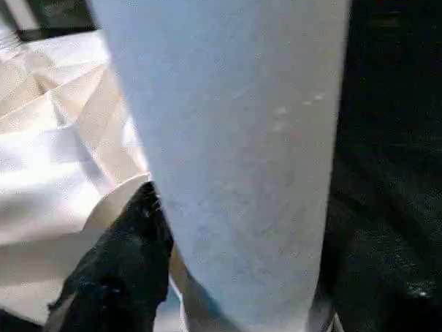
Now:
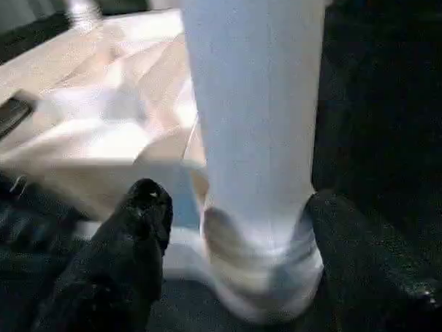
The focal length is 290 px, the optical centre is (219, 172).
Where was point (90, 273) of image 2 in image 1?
on the gripper
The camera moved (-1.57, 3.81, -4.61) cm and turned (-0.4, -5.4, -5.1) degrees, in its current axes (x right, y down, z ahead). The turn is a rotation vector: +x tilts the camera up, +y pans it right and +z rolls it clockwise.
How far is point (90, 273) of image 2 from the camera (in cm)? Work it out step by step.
Same point in image 1: it moves with the camera, so can't triangulate
Depth by eye ≈ 6.7 cm
